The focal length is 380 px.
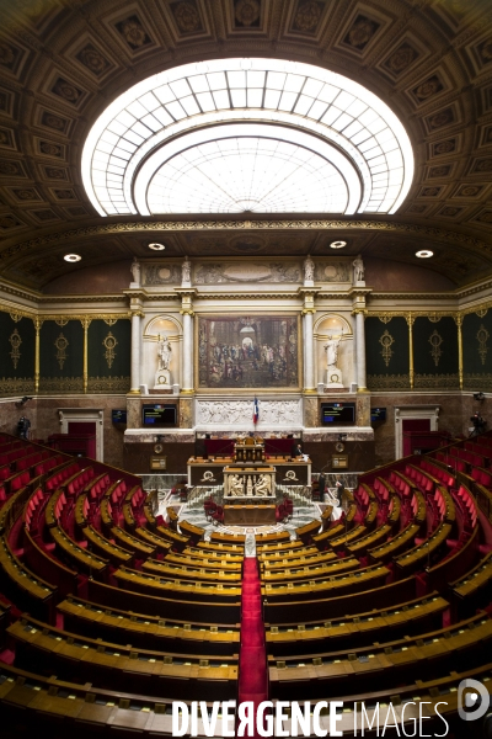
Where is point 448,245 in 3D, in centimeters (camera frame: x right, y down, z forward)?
(828, -506, 1538)

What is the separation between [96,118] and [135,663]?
1085 cm

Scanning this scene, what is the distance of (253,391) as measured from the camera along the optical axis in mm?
17500

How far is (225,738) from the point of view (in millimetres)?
2777

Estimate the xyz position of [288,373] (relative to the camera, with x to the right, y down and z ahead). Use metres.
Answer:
(2.00, 0.20, 17.67)

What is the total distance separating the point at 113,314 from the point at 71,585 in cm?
1477

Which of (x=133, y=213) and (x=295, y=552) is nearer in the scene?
(x=295, y=552)

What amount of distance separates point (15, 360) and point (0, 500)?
10375 millimetres

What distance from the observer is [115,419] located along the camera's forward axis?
17.7m

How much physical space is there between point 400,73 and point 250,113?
4.24 meters

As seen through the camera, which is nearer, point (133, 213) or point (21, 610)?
point (21, 610)

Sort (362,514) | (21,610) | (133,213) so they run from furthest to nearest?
(133,213) > (362,514) > (21,610)

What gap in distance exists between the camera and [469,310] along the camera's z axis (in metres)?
17.2

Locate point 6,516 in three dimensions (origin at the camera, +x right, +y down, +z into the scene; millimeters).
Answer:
(-4393, 2699, 6902)

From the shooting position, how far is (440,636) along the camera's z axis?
12.2 feet

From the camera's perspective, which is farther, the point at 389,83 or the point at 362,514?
the point at 362,514

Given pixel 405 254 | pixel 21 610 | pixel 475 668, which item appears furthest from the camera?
pixel 405 254

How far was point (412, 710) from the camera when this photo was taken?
2.81 metres

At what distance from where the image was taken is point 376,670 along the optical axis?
327 cm

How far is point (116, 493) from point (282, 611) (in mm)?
7858

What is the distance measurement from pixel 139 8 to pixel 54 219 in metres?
8.69

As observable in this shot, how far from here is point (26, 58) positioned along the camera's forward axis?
7246 millimetres

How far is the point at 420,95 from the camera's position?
8.41 m
